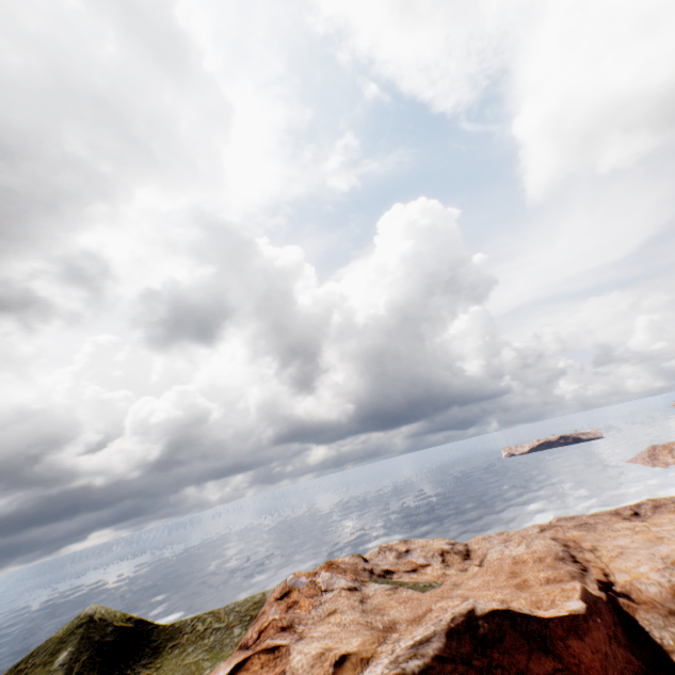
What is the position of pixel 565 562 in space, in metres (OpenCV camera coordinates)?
(19.74, 19.57, 29.35)

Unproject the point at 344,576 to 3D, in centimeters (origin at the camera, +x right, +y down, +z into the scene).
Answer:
(61, 1920, 2716)

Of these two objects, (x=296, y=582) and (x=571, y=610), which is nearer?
(x=571, y=610)

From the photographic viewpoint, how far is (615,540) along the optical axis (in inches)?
1390

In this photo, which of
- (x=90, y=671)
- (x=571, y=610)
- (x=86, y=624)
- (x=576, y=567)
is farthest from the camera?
(x=576, y=567)

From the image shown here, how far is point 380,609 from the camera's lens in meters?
21.0

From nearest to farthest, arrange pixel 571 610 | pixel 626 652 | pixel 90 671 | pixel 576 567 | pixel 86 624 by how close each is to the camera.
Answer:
1. pixel 571 610
2. pixel 626 652
3. pixel 90 671
4. pixel 86 624
5. pixel 576 567

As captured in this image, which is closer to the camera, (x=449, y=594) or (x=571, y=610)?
(x=571, y=610)

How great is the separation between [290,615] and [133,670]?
1230cm

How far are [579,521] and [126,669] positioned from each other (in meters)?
49.7

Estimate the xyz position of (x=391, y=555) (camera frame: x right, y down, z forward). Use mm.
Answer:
(5894, 23678, 36762)

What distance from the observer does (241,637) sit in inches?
932

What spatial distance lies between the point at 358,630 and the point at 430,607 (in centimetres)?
554

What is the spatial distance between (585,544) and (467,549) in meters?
11.9

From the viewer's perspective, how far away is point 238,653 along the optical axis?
1799cm

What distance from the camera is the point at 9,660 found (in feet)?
232

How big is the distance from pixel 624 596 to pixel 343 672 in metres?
25.2

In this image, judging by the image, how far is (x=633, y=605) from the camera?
79.3ft

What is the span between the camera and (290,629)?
18322 millimetres

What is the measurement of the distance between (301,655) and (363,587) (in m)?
12.5

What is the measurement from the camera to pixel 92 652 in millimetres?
22476

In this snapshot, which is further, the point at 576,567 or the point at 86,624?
the point at 576,567

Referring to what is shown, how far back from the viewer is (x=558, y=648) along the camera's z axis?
15394mm
